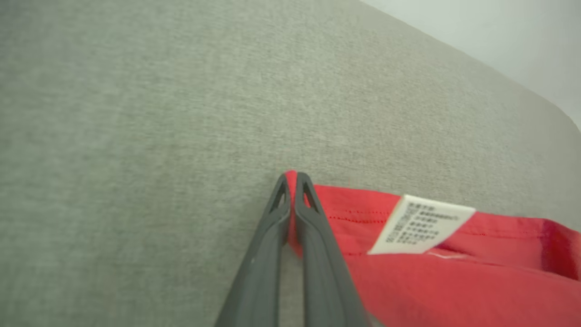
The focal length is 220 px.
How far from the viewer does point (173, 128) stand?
0.099 meters

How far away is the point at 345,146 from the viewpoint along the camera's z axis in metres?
0.130

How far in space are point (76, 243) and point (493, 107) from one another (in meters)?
0.350

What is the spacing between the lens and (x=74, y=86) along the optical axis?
90 mm

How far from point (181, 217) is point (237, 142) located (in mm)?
42

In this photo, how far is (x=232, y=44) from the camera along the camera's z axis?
0.127 meters

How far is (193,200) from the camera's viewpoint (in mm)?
92

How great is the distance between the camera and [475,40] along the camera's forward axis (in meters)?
0.410

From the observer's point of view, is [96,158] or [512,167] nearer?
[96,158]

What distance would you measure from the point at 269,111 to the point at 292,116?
0.043 ft

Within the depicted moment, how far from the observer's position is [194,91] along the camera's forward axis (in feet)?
0.356

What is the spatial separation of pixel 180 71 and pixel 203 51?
0.063 ft

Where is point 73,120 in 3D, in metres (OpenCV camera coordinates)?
(-0.088, -0.022, 0.086)

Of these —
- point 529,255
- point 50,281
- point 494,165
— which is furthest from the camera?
point 494,165

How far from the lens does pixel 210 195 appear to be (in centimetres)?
9.5

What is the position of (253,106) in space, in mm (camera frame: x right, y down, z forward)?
(-19, -35, 117)

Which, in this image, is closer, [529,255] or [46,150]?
[46,150]
